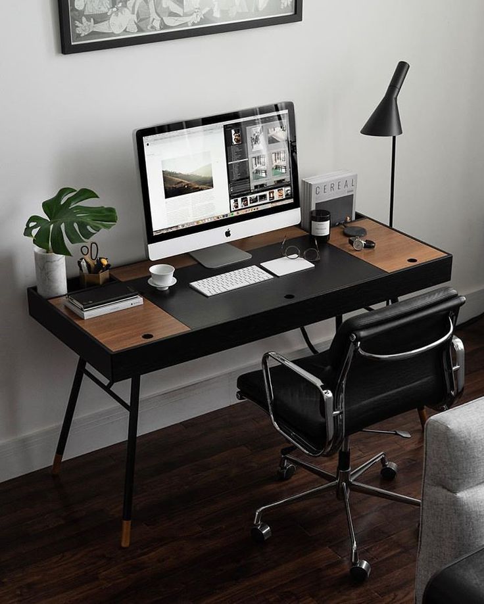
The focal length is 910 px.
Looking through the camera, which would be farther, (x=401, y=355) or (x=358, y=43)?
(x=358, y=43)

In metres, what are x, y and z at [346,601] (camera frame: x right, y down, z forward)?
(0.31, 0.91, 2.73)

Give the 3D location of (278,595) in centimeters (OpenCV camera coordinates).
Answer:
(11, 90, 276)

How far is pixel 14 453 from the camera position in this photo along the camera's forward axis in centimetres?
334

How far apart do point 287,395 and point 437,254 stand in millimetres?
871

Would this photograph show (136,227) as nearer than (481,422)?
No

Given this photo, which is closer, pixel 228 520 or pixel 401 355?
pixel 401 355

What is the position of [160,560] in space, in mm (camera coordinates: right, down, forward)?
(-262, 835, 2918)

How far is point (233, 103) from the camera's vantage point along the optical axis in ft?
11.3

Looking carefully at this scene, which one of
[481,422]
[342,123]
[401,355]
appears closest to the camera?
[481,422]

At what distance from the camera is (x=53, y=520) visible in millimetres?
3125

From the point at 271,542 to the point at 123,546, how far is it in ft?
1.60

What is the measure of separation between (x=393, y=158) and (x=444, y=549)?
1890mm

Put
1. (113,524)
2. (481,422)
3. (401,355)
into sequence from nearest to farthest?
(481,422) < (401,355) < (113,524)

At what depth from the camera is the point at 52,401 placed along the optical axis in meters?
3.38

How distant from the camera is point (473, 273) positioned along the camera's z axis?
448cm

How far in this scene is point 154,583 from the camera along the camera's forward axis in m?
2.82

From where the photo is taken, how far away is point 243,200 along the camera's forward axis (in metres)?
3.28

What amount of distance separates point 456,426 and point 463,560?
309 mm

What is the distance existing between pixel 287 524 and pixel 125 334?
0.87 metres

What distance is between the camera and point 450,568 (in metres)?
2.00

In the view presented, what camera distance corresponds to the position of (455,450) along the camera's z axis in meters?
2.14

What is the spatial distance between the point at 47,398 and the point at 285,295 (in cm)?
101
